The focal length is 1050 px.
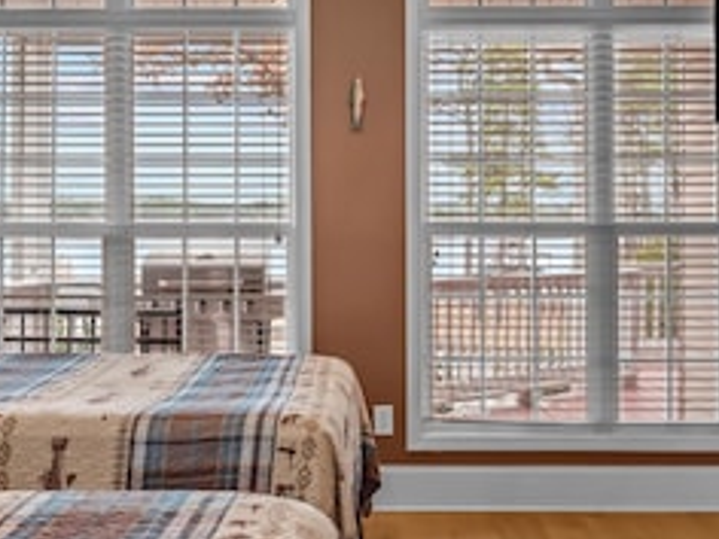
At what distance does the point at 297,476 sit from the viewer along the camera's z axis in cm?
276

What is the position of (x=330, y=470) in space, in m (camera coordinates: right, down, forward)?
(-0.08, 0.52, 2.79)

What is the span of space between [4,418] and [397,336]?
7.06 ft

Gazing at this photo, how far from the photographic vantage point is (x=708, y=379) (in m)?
4.70

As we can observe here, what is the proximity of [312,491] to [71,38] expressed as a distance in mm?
2755

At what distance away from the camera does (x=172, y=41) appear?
465cm

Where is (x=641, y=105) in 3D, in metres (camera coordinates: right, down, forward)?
(1.25, -0.74, 4.66)

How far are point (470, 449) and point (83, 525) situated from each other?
3.01 metres

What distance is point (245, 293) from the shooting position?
4.73 m

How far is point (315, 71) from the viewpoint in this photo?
4.60 m

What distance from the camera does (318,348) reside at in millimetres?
4688

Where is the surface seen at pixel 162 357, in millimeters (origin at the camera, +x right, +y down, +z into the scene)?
(-721, 317, 3885)

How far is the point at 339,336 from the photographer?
467 centimetres

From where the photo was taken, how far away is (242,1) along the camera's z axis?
183 inches

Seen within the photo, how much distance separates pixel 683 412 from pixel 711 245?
75 cm

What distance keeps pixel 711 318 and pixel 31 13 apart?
3318mm

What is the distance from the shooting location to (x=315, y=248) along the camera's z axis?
15.3ft

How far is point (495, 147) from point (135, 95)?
1625 mm
